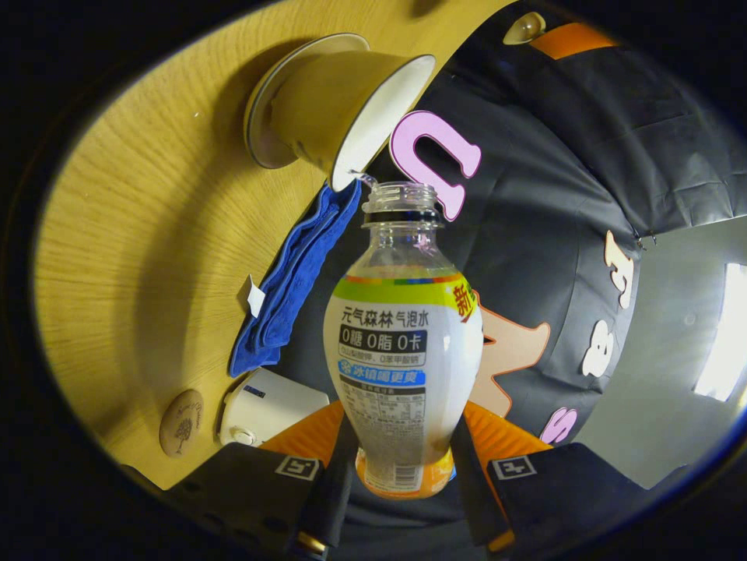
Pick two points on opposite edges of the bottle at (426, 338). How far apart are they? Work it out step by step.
Actual size ≈ 5.4 cm
Opposite edges: (324, 344), (482, 336)
Apparent size = √((482 − 324)² + (344 − 336)²) = 158 px
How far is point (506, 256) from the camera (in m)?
0.641
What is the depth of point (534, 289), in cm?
64.0
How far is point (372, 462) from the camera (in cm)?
9.6
